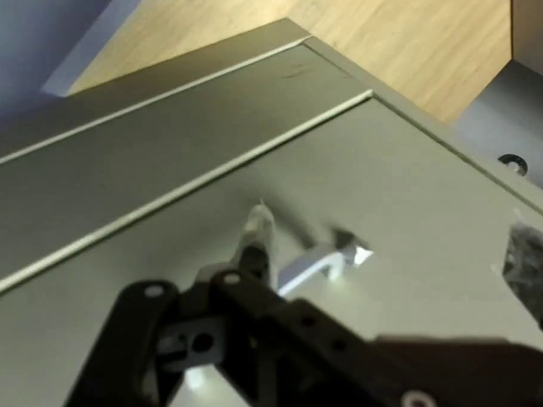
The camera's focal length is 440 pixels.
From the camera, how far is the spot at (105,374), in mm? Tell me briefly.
86 millimeters.
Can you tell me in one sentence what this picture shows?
A black robotic gripper is reaching toward a silver handle on a grey panelled surface, with a light wood-look surface visible behind it.
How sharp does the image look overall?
Somewhat soft and blurry
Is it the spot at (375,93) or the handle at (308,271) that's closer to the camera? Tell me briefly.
The handle at (308,271) is in front.
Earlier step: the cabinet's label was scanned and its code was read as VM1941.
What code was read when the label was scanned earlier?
The code read from the label was VM1941.
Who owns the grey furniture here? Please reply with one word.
Unknown
